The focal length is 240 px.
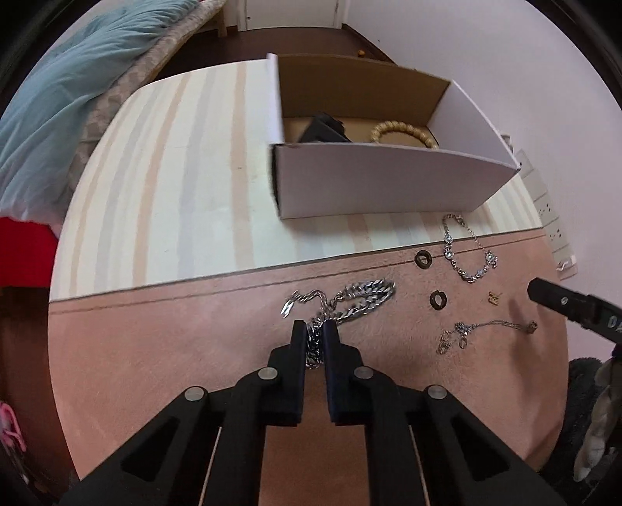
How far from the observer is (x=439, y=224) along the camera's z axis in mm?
174

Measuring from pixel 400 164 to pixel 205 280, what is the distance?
136 millimetres

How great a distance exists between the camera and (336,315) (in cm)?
14.4

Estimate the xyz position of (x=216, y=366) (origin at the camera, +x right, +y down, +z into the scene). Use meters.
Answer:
(-0.058, 0.062, 0.126)

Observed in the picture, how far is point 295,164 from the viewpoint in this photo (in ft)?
0.35

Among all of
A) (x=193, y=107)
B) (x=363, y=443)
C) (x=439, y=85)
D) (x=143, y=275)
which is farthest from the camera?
(x=193, y=107)

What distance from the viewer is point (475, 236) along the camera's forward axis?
0.17 metres

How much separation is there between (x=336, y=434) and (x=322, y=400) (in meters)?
0.03

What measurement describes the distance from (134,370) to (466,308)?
244 millimetres

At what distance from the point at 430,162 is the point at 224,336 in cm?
15.7

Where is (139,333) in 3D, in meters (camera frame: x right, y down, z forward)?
(-0.117, 0.047, 0.125)

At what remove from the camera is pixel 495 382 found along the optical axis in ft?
0.44

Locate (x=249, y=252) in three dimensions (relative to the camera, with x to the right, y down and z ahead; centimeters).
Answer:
(-4.1, -0.8, 15.1)

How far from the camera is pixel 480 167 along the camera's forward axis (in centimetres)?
11.9

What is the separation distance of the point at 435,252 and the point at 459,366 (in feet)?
0.29

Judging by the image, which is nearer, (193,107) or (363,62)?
(363,62)

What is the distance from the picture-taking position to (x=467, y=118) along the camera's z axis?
0.506 feet

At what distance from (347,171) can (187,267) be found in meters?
0.12

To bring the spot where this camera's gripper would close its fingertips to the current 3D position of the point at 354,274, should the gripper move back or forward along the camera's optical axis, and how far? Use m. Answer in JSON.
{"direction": "forward", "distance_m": 0.023}

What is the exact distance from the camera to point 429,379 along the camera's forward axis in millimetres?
134

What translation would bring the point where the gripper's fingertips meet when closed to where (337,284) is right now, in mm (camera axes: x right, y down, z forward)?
(16, -22, 19)

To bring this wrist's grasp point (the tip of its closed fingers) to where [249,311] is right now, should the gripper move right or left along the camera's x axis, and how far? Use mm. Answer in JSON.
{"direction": "left", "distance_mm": 38}

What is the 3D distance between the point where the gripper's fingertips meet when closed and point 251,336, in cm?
3.7

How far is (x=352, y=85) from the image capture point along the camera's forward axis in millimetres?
168

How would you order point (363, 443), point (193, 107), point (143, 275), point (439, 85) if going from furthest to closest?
point (193, 107)
point (439, 85)
point (143, 275)
point (363, 443)

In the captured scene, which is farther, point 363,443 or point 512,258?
point 512,258

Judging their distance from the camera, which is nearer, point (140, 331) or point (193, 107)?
point (140, 331)
